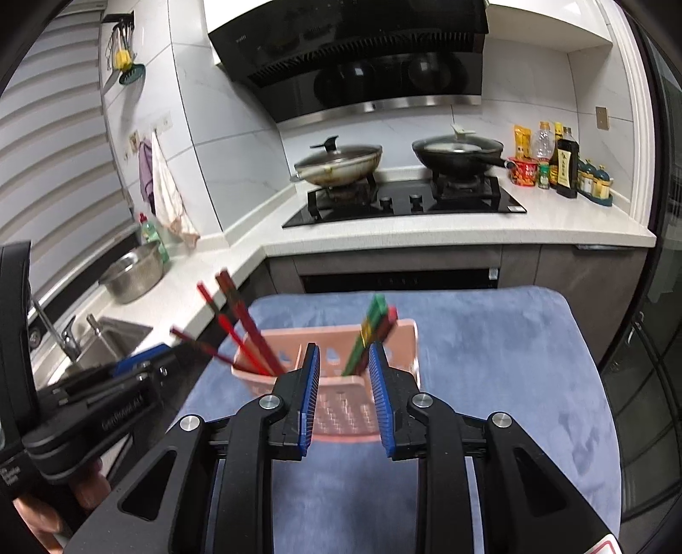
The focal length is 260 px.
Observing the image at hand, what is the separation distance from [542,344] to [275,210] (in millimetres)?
1025

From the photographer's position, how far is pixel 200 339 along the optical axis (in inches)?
20.38

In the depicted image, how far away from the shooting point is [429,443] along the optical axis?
0.061 metres

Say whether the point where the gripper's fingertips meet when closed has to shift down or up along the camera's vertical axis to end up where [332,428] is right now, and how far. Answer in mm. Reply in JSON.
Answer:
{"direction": "down", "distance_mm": 133}

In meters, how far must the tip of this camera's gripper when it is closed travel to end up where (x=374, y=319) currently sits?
0.054

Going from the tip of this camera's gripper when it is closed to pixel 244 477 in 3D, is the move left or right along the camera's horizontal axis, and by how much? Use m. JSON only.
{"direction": "left", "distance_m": 0.025}

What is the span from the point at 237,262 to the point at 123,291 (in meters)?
0.414

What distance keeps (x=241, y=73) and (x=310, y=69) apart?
259mm

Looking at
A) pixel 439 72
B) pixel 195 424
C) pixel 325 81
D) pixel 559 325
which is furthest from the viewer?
pixel 325 81

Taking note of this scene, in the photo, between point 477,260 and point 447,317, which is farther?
point 477,260

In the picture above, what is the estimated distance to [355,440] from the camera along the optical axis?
0.296 meters

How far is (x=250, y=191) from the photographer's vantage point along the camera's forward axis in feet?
2.983

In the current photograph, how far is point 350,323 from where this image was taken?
0.481 meters

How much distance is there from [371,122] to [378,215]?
0.558 m

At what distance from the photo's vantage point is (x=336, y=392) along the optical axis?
0.229m

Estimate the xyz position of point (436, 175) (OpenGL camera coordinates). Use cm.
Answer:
(35.0, 41.9, -88.9)

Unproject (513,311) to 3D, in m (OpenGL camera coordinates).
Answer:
(0.307, -0.045, -0.404)

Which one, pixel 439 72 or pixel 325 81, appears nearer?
pixel 439 72

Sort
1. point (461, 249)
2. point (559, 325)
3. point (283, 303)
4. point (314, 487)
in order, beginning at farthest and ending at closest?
point (461, 249) > point (283, 303) > point (559, 325) > point (314, 487)

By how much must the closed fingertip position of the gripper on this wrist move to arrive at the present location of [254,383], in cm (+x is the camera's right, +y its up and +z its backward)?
(-9.0, -6.1, -11.4)

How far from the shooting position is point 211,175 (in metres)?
0.709

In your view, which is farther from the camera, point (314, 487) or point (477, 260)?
point (477, 260)

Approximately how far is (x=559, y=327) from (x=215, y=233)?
0.944m

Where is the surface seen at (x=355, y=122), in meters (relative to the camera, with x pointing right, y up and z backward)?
(0.053, 0.716, -0.994)

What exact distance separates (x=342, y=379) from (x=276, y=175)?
42.67 inches

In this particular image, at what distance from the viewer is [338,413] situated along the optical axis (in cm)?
25.5

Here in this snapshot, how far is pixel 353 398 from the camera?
23.3cm
